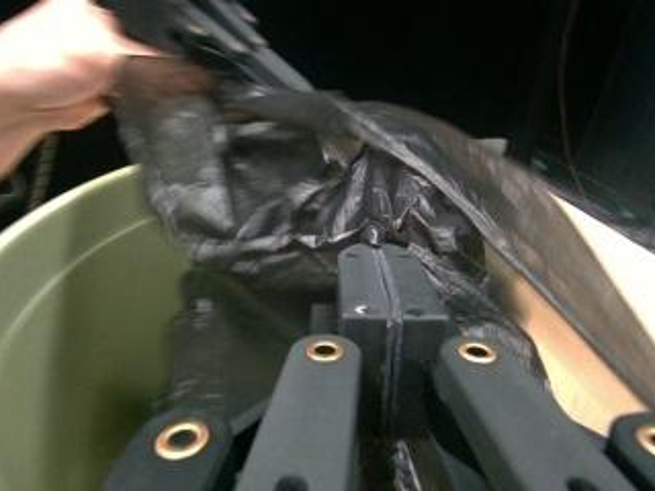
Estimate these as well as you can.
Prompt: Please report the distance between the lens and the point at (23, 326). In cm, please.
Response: Maybe 20.2 centimetres.

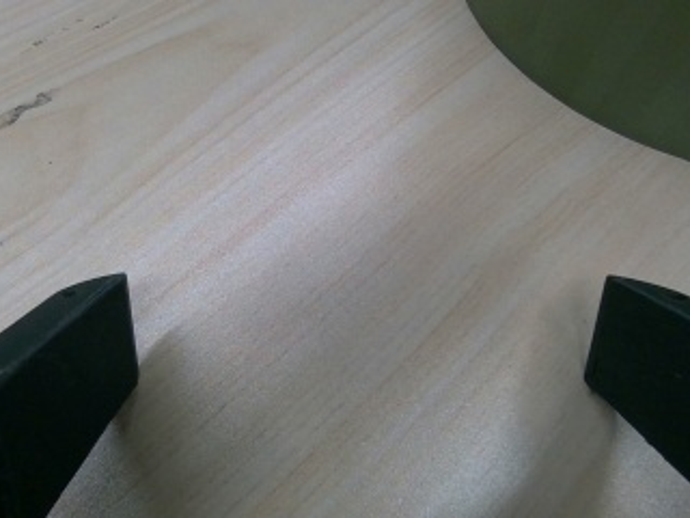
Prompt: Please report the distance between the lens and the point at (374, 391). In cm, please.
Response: Maybe 9.7 centimetres.

